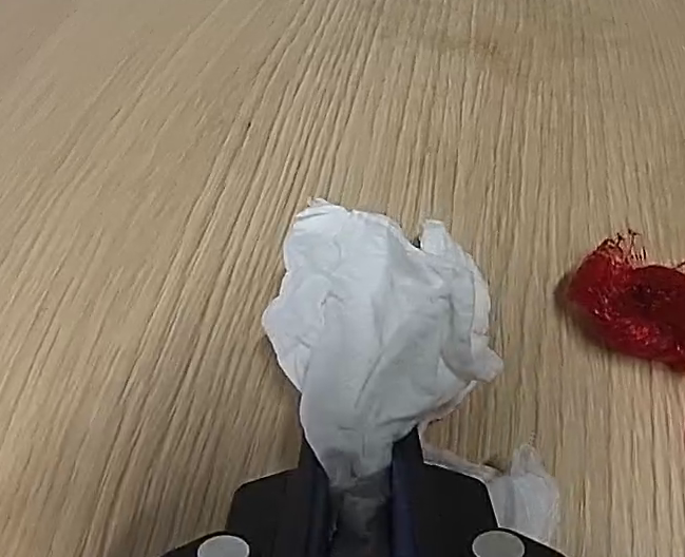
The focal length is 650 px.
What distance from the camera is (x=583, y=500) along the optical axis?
0.392 ft

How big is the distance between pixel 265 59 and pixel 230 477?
147 millimetres

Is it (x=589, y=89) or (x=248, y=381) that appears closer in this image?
(x=248, y=381)

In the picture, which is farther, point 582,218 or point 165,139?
point 165,139

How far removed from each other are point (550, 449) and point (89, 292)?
0.12 m

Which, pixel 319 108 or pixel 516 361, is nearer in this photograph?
pixel 516 361

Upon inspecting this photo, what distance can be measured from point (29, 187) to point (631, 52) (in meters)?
0.21

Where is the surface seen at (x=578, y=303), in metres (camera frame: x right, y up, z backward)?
(0.053, -0.006, -0.139)

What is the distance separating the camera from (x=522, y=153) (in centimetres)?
18.1

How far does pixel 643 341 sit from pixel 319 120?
11.4 cm

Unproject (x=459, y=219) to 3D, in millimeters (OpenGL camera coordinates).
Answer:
(30, 15, -167)

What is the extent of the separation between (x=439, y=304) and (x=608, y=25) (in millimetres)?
172

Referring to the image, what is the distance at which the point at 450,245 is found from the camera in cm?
14.1

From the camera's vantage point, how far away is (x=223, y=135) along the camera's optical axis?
7.53 inches

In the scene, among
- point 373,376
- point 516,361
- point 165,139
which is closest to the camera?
point 373,376

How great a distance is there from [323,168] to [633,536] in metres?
0.12

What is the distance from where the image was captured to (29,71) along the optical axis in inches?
8.90

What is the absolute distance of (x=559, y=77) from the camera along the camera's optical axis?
204 millimetres

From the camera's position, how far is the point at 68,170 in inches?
7.34

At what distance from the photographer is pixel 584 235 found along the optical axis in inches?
6.36

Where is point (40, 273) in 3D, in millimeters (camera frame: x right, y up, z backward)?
(-81, 1, -162)

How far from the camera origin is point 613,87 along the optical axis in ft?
0.66

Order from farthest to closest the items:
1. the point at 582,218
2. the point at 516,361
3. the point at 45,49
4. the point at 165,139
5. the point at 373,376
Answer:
the point at 45,49 > the point at 165,139 > the point at 582,218 > the point at 516,361 > the point at 373,376
